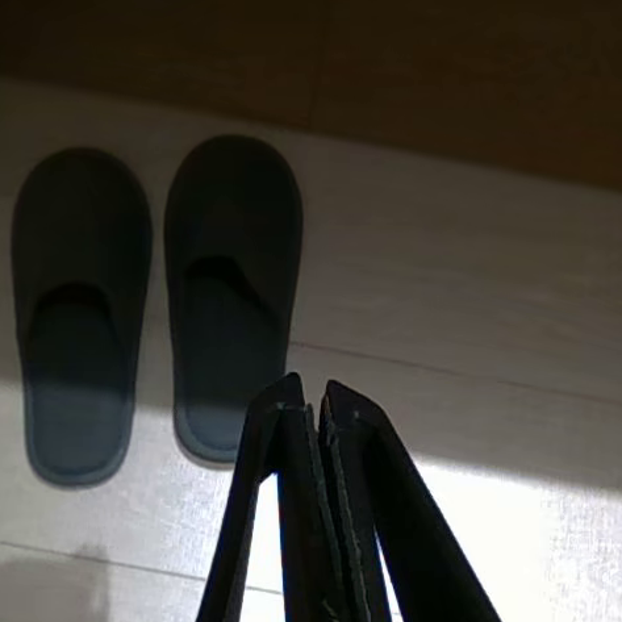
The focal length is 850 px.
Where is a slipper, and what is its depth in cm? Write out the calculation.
Pixel: (83, 212)
Edges: (81, 149), (81, 484)
Span in pixels = 484 - 149 = 335 px
Physical span ≈ 26.9 cm
Depth = focal length × physical span / span in pixels = 850 × 26.9 / 335 = 68.3 cm
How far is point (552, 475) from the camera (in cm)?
66.2
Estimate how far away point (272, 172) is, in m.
0.681
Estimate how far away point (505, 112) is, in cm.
73.7
